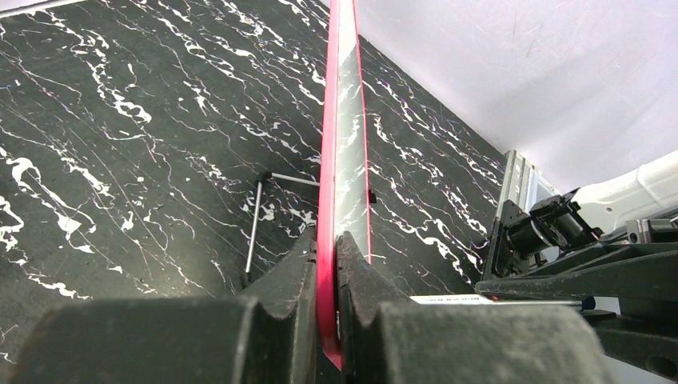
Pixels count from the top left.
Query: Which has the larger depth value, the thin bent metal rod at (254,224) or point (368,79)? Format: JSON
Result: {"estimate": "point (368,79)"}
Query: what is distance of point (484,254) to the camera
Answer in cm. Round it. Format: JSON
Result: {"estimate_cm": 58}
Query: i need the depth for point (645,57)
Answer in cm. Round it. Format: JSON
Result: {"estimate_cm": 60}
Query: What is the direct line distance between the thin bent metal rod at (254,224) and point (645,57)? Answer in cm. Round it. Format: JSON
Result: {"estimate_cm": 73}
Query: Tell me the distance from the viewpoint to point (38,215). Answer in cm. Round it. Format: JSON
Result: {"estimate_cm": 31}
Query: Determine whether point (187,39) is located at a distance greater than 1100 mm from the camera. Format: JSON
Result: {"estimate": false}
